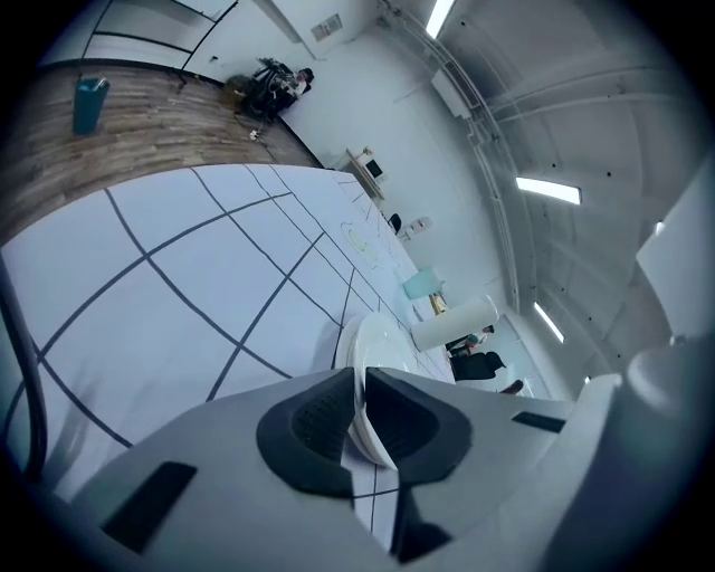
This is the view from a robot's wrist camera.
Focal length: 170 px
1. the depth at the spot at pixel (507, 299) in meters?
roughly 4.5 m
2. Tell me the distance between the camera and the spot at pixel (266, 152). Give it in meters.
roughly 1.7 m
3. Find the depth of the spot at pixel (415, 342). Give it in meters.
roughly 0.3 m
